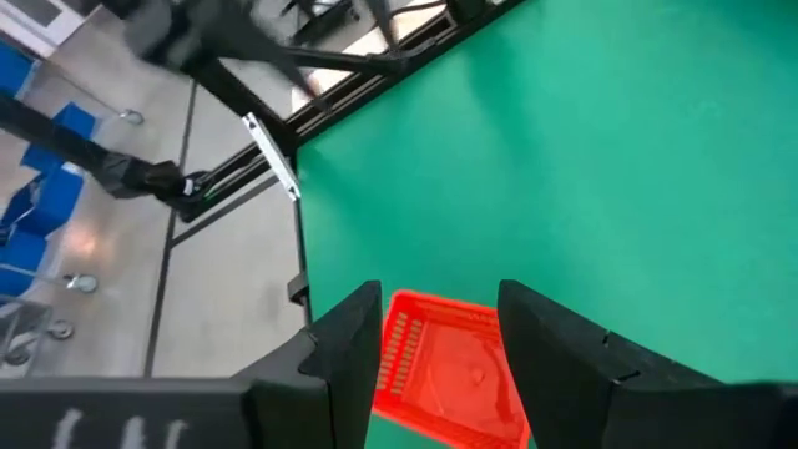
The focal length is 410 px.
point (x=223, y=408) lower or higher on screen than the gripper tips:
lower
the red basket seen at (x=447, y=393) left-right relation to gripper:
right
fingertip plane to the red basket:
21.7 cm
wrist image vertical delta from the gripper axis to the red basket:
down 23.4 cm
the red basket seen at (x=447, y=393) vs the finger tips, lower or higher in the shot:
lower
